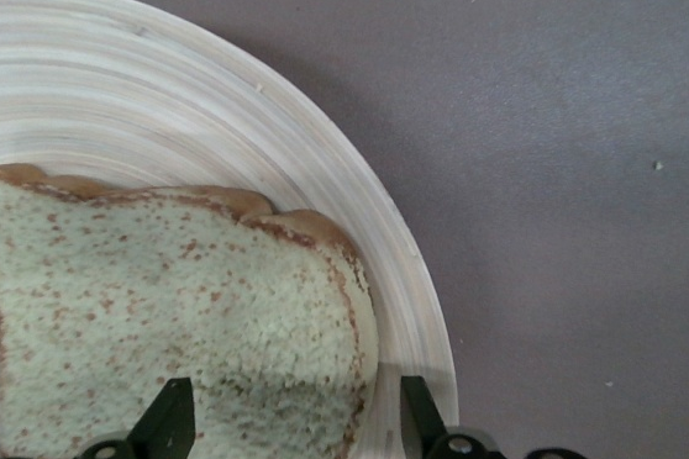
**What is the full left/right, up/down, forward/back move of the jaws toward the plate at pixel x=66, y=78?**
Reaching the plate at pixel x=66, y=78 means the fingers travel 75 mm left, 107 mm up and 6 mm forward.

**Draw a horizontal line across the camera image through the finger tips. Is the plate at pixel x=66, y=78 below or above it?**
The plate at pixel x=66, y=78 appears above the finger tips in the camera image.

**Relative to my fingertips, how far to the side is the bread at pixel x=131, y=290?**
Laterally, the bread at pixel x=131, y=290 lies away from the gripper tips by 56 mm left.

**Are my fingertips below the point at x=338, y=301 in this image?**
Yes.

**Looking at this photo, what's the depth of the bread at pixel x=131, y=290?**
In this image, the depth of the bread at pixel x=131, y=290 is roughly 162 mm.

